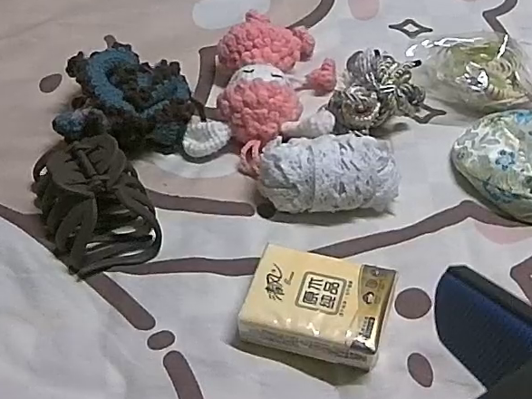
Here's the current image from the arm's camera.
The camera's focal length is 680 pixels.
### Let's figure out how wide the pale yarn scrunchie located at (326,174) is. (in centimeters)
about 4.5 cm

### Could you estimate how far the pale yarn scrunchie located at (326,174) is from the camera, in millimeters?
about 385 mm

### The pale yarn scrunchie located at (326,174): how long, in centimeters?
about 8.3 cm

